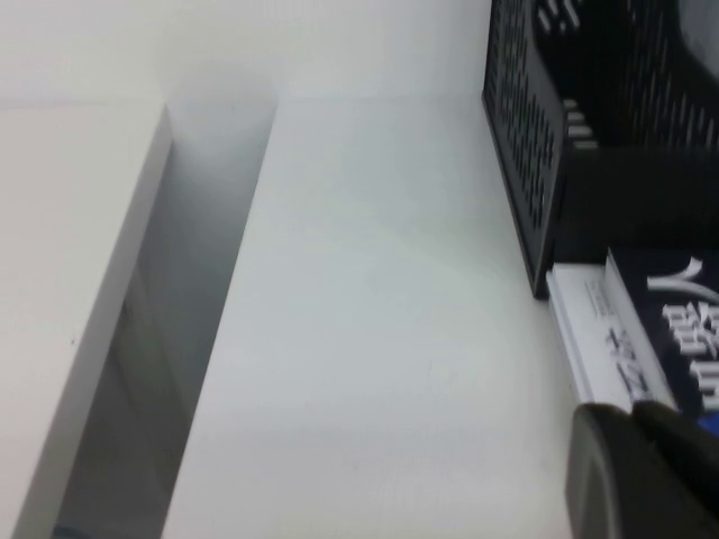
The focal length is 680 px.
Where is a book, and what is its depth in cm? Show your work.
Location: (608, 375)
Edge pixels: (565, 348), (622, 326)
Apparent size = sqrt((622 - 565)**2 + (348 - 326)**2) = 61 px
Actual size ~ 3.0 cm
Distance from the camera = focal length * actual size / apparent size = 680 * 3.0 / 61 = 33.4 cm
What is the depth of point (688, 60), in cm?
40.4
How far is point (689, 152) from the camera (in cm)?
32.5
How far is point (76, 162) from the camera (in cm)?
53.3
